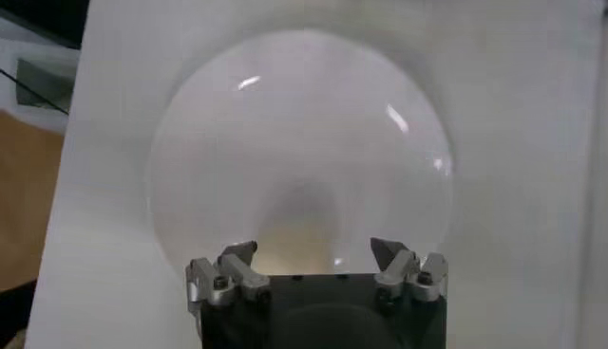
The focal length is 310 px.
Find the distance between the point at [212, 20] and the camera. -> about 13.7 inches
What is the depth value of the point at [405, 190]? -> about 13.5 inches
How far is the point at [291, 321] away from the point at [212, 20]? -> about 13.3 inches
Need depth of the point at [211, 119] from the camera. -> about 12.9 inches
Looking at this photo, what's the depth of the point at [291, 321]? -> about 5.1 inches
How far is the point at [38, 229] from where the picture was taken? -> about 41.5 inches
